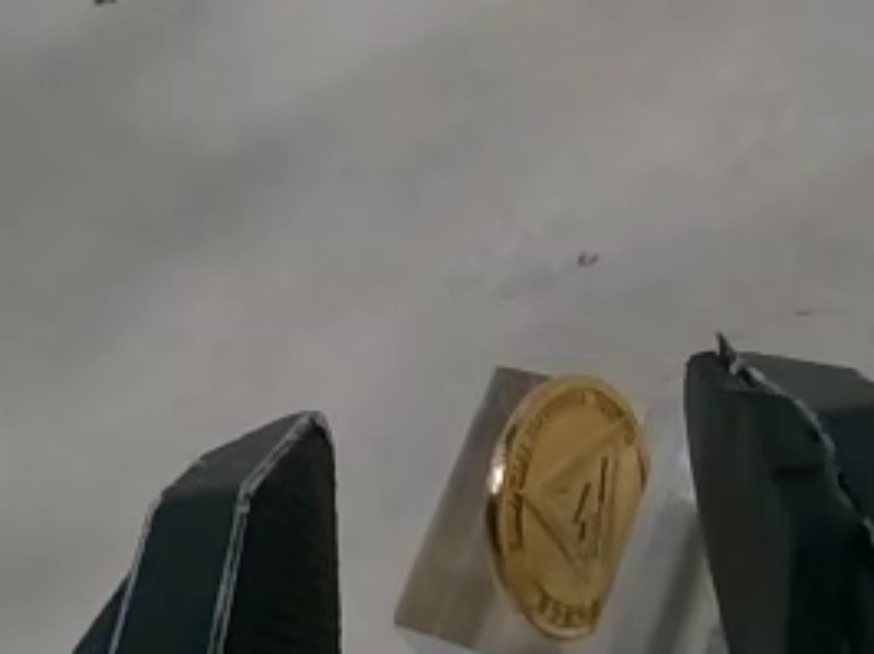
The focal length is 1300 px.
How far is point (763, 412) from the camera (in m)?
0.079
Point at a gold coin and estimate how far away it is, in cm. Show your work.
Pixel: (573, 461)
Edges: (521, 609), (600, 383)
Apparent size = √((600 - 521)² + (609 - 383)²) = 239 px
Real size ≈ 2.0 cm
Distance = focal length × real size / apparent size = 1300 × 2.0 / 239 = 10.9 cm
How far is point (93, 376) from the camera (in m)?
0.170
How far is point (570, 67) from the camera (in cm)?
17.6
